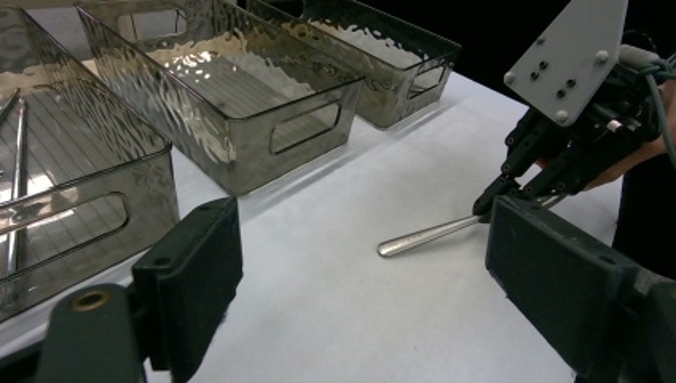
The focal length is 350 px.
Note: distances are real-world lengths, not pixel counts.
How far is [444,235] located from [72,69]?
0.33m

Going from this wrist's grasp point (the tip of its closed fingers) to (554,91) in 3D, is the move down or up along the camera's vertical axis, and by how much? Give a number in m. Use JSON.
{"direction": "up", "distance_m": 0.067}

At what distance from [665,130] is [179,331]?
267mm

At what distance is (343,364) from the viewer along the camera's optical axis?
0.21m

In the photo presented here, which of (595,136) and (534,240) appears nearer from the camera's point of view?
(534,240)

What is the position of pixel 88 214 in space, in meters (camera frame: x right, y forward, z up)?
(-0.180, 0.247, -0.016)

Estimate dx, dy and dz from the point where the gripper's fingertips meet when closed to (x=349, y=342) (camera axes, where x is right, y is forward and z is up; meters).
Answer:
(-0.002, 0.105, -0.088)

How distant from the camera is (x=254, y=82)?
1.427 feet

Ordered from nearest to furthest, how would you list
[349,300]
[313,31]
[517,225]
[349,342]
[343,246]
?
[517,225], [349,342], [349,300], [343,246], [313,31]

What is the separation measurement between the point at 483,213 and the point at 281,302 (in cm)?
18.5

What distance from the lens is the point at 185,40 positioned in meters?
0.44

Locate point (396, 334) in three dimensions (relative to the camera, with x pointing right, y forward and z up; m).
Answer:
(0.039, 0.228, -0.094)

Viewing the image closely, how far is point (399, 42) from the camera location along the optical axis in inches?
19.95

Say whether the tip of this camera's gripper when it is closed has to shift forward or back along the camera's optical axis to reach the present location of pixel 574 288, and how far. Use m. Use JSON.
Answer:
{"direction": "back", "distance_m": 0.043}

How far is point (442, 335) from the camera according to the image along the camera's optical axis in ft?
0.76

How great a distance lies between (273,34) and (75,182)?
0.28 meters

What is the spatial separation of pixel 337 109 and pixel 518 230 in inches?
11.63

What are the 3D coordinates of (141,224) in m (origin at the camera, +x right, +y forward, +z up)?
(-0.125, 0.218, -0.020)

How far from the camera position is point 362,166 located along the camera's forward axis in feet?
1.16

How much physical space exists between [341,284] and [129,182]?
0.15 m

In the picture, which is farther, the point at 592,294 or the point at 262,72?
the point at 262,72

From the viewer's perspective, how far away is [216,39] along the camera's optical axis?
0.46 metres

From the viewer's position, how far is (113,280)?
8.53 inches

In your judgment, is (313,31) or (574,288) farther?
(313,31)

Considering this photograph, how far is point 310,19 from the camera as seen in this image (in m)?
0.58

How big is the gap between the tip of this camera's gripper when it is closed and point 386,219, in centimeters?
19.5

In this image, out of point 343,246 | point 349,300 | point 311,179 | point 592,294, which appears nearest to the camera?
point 592,294
